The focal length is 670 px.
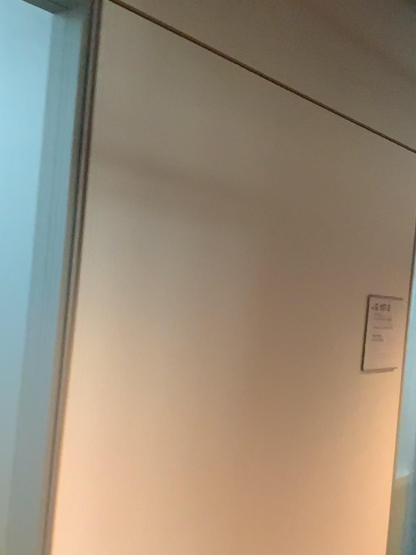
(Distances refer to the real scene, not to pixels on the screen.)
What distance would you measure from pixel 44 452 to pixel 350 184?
105cm

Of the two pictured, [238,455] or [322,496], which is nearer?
[238,455]

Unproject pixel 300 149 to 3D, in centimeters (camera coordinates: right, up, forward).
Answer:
(22, 30, 154)

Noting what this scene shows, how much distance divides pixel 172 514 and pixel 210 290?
45 cm

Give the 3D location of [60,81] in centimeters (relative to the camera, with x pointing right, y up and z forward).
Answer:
(-24, 32, 110)

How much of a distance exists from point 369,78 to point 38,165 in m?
1.01

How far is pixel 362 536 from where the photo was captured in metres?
1.92

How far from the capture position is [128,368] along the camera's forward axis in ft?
3.91

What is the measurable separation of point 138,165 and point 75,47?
8.5 inches

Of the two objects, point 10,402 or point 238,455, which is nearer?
point 10,402

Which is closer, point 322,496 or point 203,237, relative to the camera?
point 203,237

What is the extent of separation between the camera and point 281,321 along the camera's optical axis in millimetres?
1533

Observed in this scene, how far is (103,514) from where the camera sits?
117 centimetres

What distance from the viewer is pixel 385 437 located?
199 centimetres

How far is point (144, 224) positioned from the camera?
1.20m

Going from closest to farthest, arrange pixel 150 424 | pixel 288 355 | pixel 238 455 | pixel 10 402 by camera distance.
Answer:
1. pixel 10 402
2. pixel 150 424
3. pixel 238 455
4. pixel 288 355

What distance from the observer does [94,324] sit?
3.69 feet

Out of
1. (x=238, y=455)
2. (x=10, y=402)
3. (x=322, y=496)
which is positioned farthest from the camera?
(x=322, y=496)

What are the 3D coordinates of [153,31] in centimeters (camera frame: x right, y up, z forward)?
(-9, 43, 118)

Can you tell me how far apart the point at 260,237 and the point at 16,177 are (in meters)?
0.55

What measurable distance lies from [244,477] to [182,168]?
0.69 metres

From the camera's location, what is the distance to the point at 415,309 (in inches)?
92.4

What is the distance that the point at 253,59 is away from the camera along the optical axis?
1.39 m
